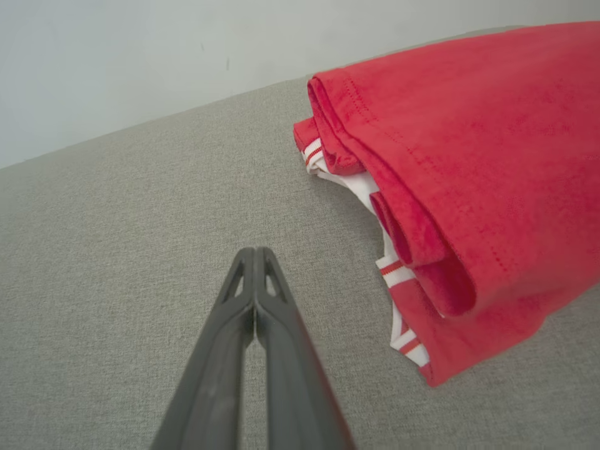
Measured from the camera, the spot at [37, 47] sits behind the spot at [323, 232] by 24.8 cm.
Measured from the camera, the spot at [264, 50] sits behind the spot at [587, 288] by 35.4 cm.
Measured from the camera, the spot at [350, 193] sits behind the cloth seen at [490, 155] by 8.0 cm.
